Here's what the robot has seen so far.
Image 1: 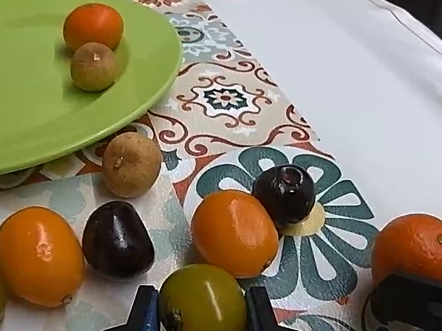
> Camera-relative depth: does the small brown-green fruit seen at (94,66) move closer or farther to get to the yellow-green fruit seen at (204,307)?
closer
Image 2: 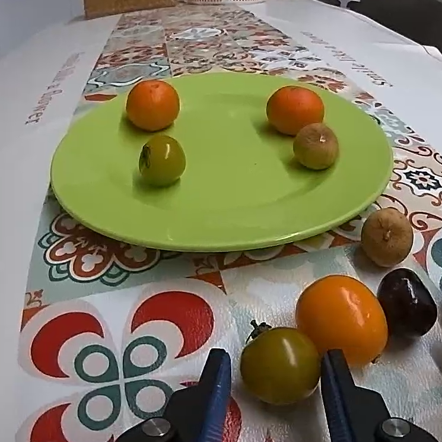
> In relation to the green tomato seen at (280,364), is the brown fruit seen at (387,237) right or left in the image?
right
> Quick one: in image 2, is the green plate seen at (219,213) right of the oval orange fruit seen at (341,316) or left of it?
left
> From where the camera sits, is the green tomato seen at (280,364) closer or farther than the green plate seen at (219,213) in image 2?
closer
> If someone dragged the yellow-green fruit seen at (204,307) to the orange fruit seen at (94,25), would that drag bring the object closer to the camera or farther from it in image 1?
farther
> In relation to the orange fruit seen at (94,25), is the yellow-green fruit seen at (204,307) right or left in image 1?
right
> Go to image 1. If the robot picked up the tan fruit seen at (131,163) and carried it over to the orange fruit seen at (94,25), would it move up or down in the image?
up
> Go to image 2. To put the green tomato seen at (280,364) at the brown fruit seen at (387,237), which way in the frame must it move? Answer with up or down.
up
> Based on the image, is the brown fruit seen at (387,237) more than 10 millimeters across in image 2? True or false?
True
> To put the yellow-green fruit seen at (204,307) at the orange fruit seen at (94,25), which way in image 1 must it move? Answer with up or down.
up
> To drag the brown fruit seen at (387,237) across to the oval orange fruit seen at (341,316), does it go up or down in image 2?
down
